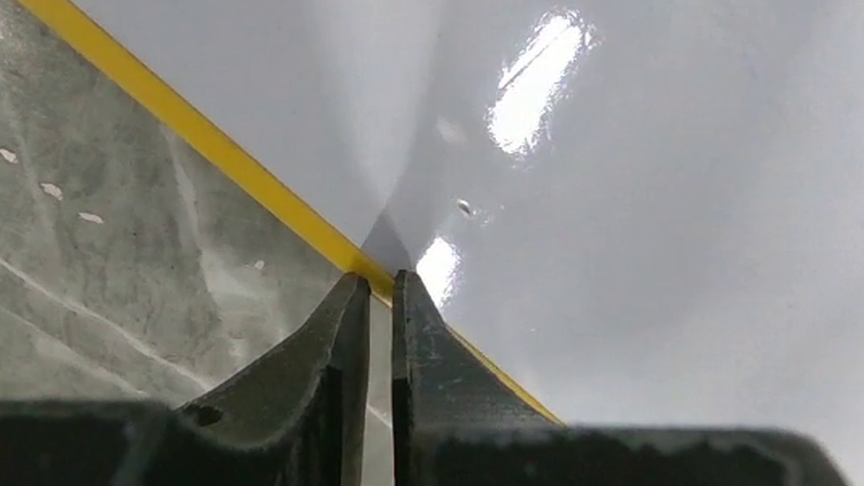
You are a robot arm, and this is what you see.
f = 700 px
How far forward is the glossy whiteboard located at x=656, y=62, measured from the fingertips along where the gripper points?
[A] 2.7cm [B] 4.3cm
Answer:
A
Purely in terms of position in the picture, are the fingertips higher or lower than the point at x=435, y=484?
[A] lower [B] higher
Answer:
B
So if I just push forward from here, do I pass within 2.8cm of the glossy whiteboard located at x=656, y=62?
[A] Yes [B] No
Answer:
B
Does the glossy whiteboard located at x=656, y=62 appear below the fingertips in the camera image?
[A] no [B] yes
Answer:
A
